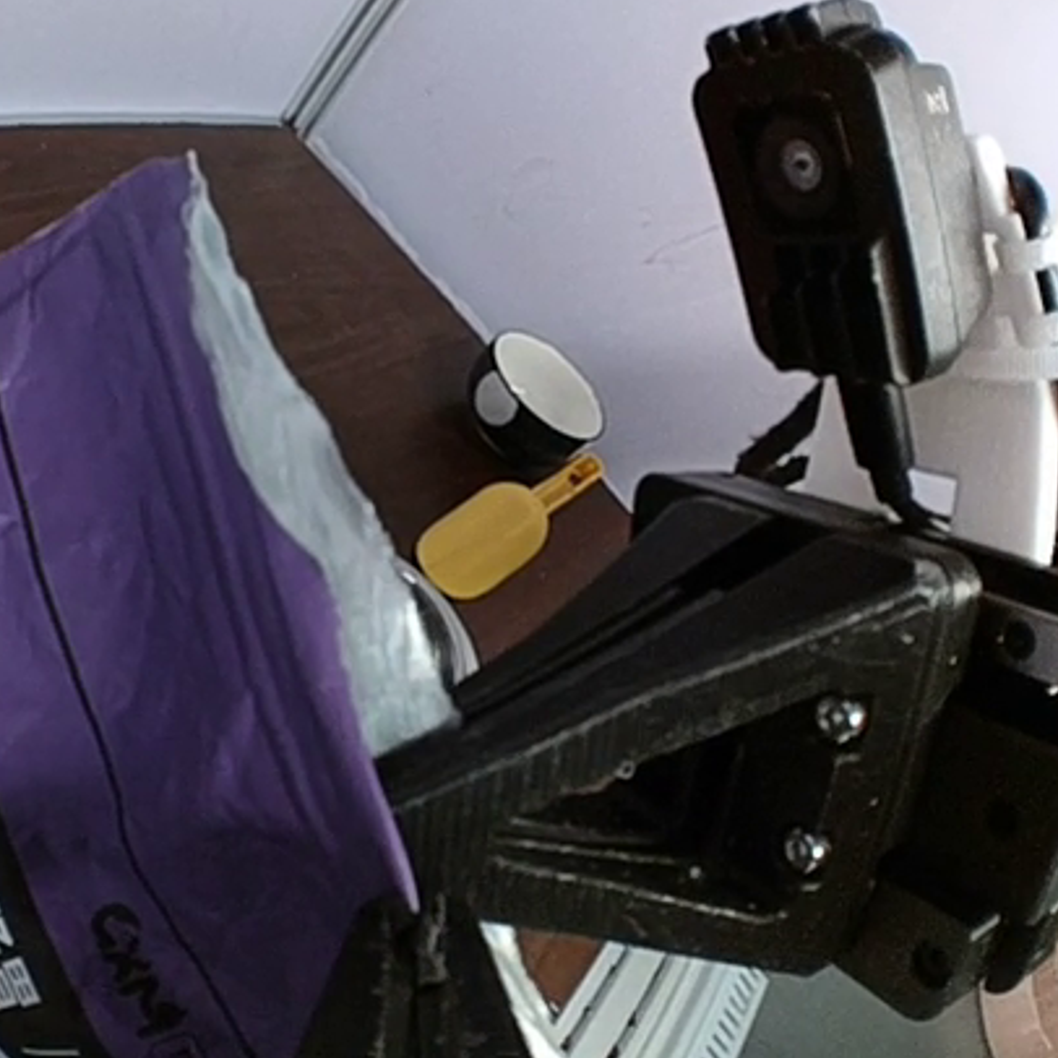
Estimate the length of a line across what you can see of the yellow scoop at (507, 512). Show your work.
Real size ≈ 5.4 cm
Opposite edges: (489, 488), (536, 550)
Size in the image = √((536 - 489)² + (550 - 488)²) = 78 px
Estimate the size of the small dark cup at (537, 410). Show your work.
Real size ≈ 10.4 cm
Opposite edges: (486, 352), (575, 454)
Size in the image = √((575 - 486)² + (454 - 352)²) = 135 px
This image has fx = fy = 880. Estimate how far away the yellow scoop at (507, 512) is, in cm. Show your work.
Depth = focal length · real size / size in the image = 880 · 5.4 / 78 = 60.9 cm
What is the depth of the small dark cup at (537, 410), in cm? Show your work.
Depth = focal length · real size / size in the image = 880 · 10.4 / 135 = 67.8 cm
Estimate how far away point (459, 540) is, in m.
0.57
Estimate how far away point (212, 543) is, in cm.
10.8
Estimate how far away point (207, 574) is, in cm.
10.8
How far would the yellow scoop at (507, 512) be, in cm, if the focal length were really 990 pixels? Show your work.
Depth = focal length · real size / size in the image = 990 · 5.4 / 78 = 68.5 cm
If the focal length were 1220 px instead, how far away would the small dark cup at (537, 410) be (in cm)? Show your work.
Depth = focal length · real size / size in the image = 1220 · 10.4 / 135 = 94.0 cm
